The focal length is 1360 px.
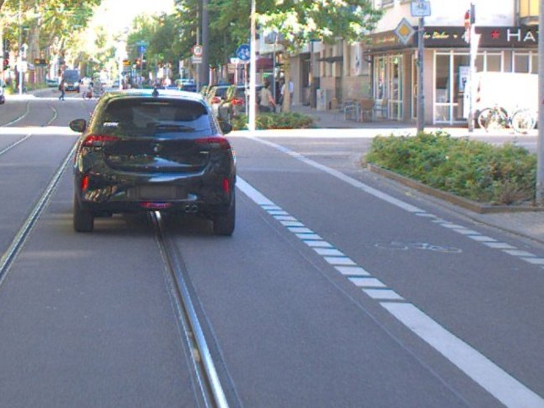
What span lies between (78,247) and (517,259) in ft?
14.0

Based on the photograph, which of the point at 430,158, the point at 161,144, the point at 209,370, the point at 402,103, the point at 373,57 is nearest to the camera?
the point at 209,370

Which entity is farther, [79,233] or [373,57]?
[373,57]

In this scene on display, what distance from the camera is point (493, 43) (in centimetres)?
4958

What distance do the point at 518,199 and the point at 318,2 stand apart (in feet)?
94.1

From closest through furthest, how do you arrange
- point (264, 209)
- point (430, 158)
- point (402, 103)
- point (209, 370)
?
point (209, 370)
point (264, 209)
point (430, 158)
point (402, 103)

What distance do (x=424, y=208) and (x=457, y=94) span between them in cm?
3129

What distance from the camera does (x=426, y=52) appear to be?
49321 millimetres

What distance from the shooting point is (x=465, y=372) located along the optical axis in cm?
788

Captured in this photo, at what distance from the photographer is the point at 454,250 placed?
46.5 ft

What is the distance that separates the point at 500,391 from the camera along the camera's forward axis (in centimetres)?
745

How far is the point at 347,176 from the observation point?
976 inches

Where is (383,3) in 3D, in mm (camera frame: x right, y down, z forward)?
(4660, -7976, 57262)

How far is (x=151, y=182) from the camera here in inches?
523

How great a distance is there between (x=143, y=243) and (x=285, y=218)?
11.7 ft

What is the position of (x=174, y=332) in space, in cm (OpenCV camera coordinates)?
(-61, 77, 864)

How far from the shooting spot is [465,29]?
44.7 m

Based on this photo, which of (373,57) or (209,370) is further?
(373,57)

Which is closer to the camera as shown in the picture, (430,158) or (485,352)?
(485,352)

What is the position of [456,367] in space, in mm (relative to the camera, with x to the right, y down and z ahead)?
(1037, 876, 7977)

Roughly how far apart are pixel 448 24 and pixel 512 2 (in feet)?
8.33

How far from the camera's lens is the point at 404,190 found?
22.7 meters

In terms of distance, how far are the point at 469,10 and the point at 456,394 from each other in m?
38.3
